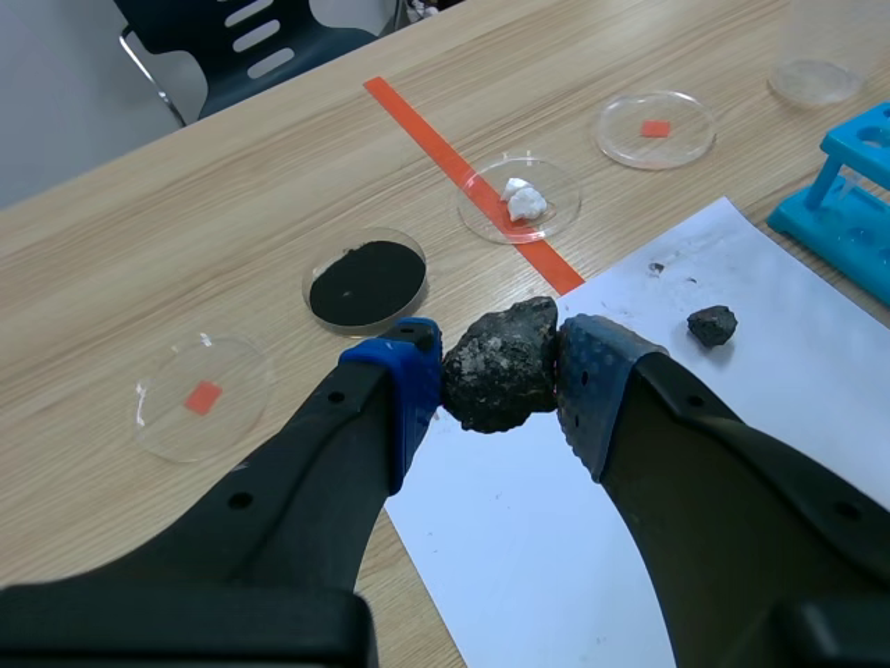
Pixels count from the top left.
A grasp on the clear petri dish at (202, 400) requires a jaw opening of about 0.091m.
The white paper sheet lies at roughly 0.275m from the camera.
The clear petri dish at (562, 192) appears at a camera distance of 0.413m.
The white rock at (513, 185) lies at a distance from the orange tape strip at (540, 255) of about 0.062m.
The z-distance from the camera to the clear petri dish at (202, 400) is 0.357m.
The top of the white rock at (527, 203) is 0.016m above the table.
